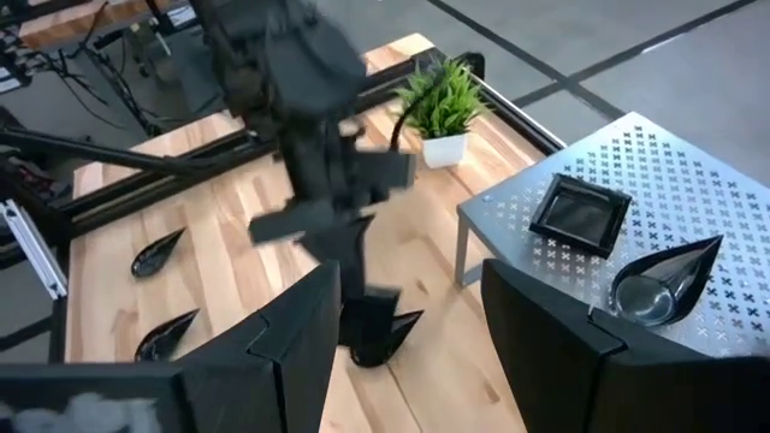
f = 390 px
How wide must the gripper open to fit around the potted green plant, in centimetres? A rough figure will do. 10
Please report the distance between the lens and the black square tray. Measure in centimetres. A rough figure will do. 32
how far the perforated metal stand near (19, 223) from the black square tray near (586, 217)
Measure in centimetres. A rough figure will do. 72
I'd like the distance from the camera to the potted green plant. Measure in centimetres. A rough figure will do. 51
